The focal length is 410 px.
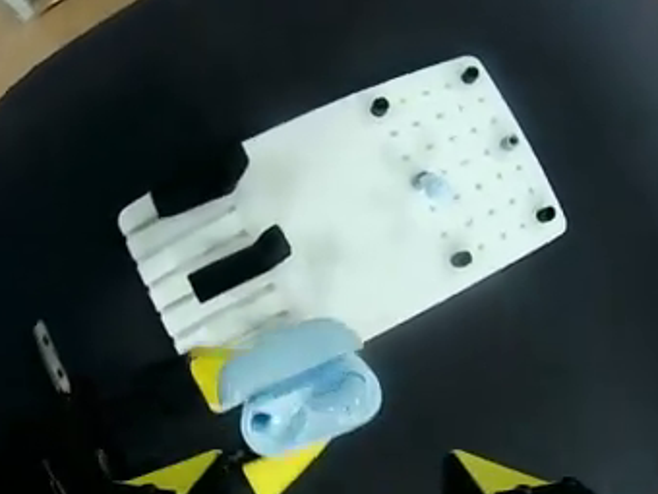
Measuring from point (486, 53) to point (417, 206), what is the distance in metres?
0.157

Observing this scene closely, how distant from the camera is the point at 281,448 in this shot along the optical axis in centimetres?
12.8

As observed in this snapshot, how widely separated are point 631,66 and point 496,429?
0.392 metres

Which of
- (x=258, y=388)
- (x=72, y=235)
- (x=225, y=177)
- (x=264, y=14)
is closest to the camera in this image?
(x=258, y=388)

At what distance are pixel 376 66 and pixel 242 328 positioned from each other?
0.214m

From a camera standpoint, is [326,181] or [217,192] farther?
[326,181]

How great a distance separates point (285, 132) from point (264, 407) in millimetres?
199

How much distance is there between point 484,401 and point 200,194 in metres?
0.244

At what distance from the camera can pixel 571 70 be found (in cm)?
30.6

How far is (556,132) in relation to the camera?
297 mm

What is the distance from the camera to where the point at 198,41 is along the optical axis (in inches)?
11.26

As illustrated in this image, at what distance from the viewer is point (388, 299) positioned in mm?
269

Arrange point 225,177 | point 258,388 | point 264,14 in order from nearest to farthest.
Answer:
point 258,388, point 225,177, point 264,14

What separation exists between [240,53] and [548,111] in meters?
0.251

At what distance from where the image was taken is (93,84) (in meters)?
0.278

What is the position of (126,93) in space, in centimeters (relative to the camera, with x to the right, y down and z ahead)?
(-15.7, -12.5, 27.9)

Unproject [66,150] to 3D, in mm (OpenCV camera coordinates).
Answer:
(-206, -85, 271)

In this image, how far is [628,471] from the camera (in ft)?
0.888

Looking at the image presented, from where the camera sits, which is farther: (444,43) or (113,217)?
(444,43)

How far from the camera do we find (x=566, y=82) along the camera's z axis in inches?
11.97

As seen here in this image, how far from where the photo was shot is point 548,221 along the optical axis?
28.1cm

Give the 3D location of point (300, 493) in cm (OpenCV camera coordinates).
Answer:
(-2.2, 17.5, 25.6)

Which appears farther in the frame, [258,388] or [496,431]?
[496,431]
